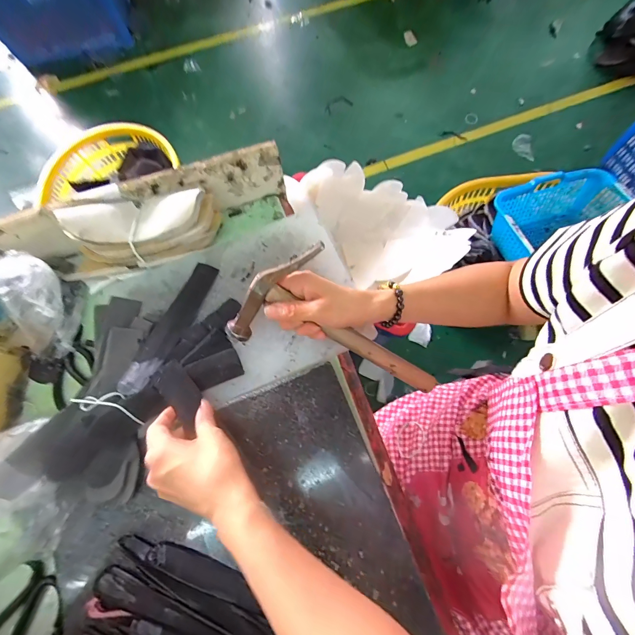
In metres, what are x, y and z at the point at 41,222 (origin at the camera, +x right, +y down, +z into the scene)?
(-0.339, -0.117, 0.383)

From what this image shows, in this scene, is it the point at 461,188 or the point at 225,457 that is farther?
the point at 461,188

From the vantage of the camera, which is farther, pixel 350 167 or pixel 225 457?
pixel 350 167

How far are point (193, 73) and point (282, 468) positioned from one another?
1.791 meters

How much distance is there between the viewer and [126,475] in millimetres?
329

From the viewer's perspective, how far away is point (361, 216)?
0.752m

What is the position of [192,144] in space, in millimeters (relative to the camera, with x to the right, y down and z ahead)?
(-557, -771, 1391)

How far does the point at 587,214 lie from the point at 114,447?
4.281ft

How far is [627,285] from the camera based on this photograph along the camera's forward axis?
202mm

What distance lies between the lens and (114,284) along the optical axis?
0.400 metres

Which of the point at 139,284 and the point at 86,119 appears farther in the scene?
the point at 86,119

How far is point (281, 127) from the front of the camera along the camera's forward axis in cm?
152.8

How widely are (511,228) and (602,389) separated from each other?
78.5 cm

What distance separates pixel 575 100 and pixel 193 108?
1878mm

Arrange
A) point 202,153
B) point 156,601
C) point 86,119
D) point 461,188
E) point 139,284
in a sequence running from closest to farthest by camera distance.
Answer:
point 156,601 < point 139,284 < point 461,188 < point 202,153 < point 86,119

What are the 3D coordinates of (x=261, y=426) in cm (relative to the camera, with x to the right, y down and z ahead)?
(-6.3, 12.2, 34.9)

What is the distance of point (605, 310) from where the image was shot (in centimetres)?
21.5

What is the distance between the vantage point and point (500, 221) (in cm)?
89.3

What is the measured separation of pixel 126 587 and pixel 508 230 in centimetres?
103.0

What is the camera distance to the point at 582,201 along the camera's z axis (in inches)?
37.19

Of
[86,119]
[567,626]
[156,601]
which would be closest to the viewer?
[567,626]

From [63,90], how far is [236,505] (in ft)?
6.981

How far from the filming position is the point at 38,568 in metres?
0.333
